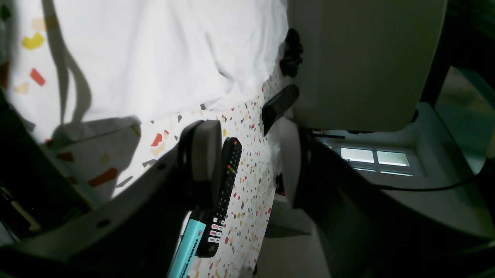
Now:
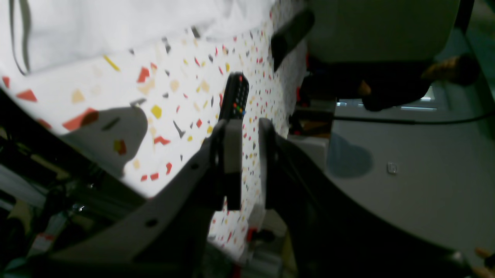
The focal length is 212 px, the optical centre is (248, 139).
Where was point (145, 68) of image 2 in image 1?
[159, 134]
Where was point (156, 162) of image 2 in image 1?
hidden
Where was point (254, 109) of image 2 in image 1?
[245, 170]
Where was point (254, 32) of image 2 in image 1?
[249, 103]
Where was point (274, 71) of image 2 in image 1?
[264, 135]
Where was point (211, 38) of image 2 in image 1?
[214, 109]
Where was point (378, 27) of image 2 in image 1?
[353, 103]
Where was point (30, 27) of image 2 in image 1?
[88, 107]
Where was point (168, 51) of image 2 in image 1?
[179, 120]
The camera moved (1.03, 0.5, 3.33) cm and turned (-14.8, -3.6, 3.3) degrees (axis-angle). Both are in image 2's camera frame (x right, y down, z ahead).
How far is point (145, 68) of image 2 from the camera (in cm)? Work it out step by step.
Same point in image 1: (159, 134)
Lens distortion: small
With the camera's turn undone = (159, 134) rotated by (14.8, 3.6, -3.3) degrees = (170, 83)
Disparity in x = 170 - 145 = 25 px
Pixels from centre = 170 - 248 = -78 px
Depth = (focal length * move right - pixels from centre * move ahead) / disparity = (212 * 1.03 - (-78) * 3.33) / 25 = (218.36 - (-259.74)) / 25 = 478.1 / 25 = 19.1 cm
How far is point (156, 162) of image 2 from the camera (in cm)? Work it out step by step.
Same point in image 1: hidden, so can't triangulate
Estimated depth ~ 21.1 cm
